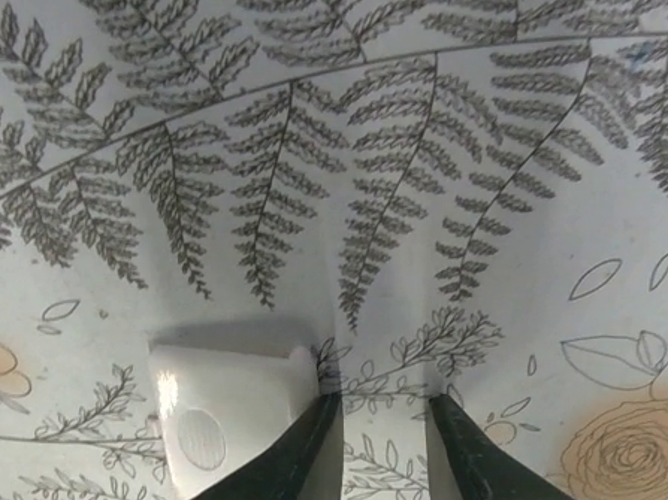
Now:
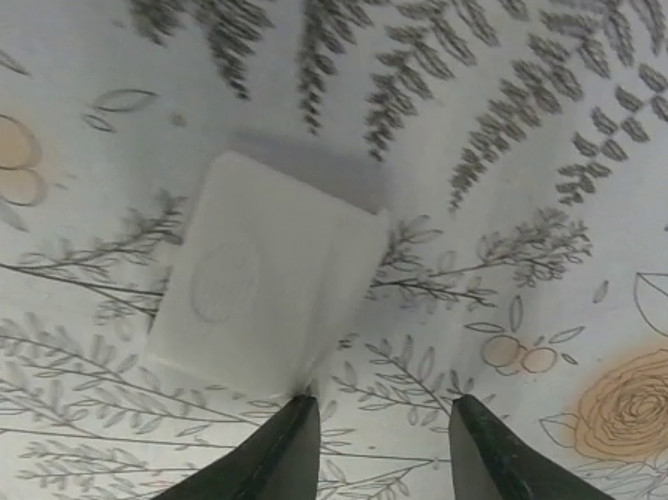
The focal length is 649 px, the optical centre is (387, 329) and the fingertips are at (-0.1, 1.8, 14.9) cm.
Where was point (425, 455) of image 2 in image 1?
out of view
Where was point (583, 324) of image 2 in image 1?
[528, 395]
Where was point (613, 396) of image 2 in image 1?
[594, 451]
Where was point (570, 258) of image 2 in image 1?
[484, 344]
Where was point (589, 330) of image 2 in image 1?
[537, 399]
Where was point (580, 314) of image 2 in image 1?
[520, 387]
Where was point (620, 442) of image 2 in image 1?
[625, 491]
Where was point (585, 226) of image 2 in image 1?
[485, 314]
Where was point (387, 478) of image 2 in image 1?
out of view
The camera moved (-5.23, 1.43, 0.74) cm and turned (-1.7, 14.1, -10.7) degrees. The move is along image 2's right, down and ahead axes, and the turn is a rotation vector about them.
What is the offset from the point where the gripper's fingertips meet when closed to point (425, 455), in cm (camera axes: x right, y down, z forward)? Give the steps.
Same point in image 1: out of view, so can't triangulate
Depth by eye ≈ 16.9 cm
Right of the camera = (x − centre x) × depth / focal length = (425 − 387) × 16.9 / 649 = 1.0 cm
Down from the camera = (y − centre y) × depth / focal length = (455 − 329) × 16.9 / 649 = 3.3 cm
Offset = (right, down, depth) − fingertips = (1.0, 3.3, 16.9) − (-0.1, 1.8, 14.9) = (1.1, 1.5, 2.0) cm
If I closed now, would that point be between the fingertips? no
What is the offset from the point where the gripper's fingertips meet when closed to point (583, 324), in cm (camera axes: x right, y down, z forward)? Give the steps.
Same point in image 1: (528, 395)
Lens distortion: small
With the camera's turn undone = (528, 395) rotated by (1.7, -14.1, 10.7) degrees = (354, 384)
Parallax in x = 354 − 583 = -229 px
Pixels from centre = 354 − 387 = -33 px
Depth = (focal length × move right − pixels from centre × move ahead) / parallax = (649 × (-5.23) − (-33) × 0.74) / (-229) = (-3394.27 − (-24.42)) / (-229) = -3369.85 / (-229) = 14.7 cm
Right of the camera = (x − centre x) × depth / focal length = (583 − 387) × 14.7 / 649 = 4.4 cm
Down from the camera = (y − centre y) × depth / focal length = (324 − 329) × 14.7 / 649 = -0.1 cm
Offset = (right, down, depth) − fingertips = (4.4, -0.1, 14.7) − (-0.1, 1.8, 14.9) = (4.5, -1.9, -0.2) cm
If I closed now, would that point be between the fingertips? maybe
